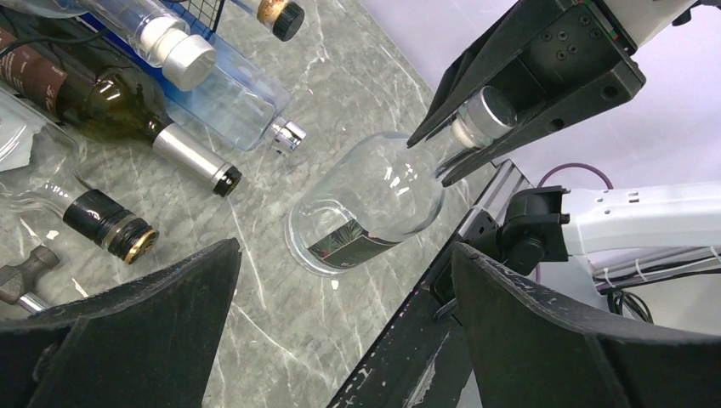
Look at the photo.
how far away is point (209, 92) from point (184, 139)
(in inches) Around 2.3 inches.
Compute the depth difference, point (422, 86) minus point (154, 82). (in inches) by 14.4 inches
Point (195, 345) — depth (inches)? 4.3 inches from the camera.
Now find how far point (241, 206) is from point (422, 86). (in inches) Roughly 17.1 inches in a straight line.
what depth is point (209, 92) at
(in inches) 13.0 inches, roughly.
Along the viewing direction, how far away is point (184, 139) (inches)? 11.7 inches.
